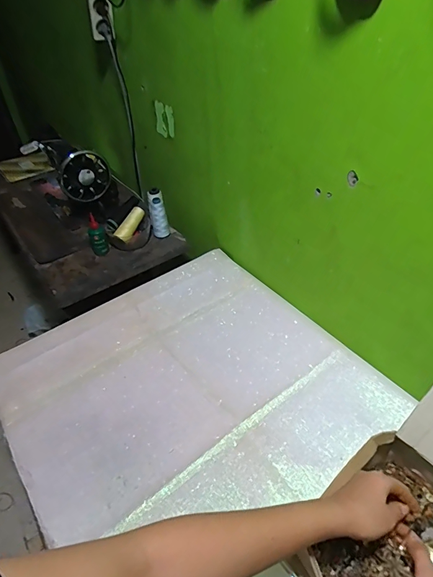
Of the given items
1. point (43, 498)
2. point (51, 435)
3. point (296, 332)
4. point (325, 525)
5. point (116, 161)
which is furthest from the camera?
point (116, 161)

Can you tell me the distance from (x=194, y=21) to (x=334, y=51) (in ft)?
1.204

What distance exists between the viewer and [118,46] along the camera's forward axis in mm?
994

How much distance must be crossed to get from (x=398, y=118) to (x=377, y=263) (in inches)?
8.93

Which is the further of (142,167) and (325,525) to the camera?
(142,167)

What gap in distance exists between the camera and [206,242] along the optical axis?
1.046 m

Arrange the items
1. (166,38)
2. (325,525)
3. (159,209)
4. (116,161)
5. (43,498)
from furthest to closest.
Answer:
1. (116,161)
2. (159,209)
3. (166,38)
4. (43,498)
5. (325,525)

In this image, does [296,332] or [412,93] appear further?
[296,332]

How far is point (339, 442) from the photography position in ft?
2.025

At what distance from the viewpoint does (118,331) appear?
0.833m

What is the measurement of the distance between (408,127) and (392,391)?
0.441 meters

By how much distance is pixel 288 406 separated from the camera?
66.8 cm

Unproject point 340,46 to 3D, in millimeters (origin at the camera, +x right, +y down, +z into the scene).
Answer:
(169, -331, 513)

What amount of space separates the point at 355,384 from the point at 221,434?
26.3 cm

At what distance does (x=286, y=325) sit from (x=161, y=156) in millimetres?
646

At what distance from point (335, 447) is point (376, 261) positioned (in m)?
0.312

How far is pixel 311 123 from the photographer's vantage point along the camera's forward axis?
2.021 feet

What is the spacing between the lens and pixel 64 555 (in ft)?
0.893

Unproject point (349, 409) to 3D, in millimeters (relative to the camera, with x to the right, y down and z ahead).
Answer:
(233, 212, 657)

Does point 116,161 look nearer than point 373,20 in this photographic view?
No

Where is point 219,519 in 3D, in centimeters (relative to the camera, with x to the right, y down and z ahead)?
(0.3, 22.4, 36.4)

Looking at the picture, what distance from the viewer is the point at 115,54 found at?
100.3 cm

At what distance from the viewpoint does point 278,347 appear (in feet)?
2.512
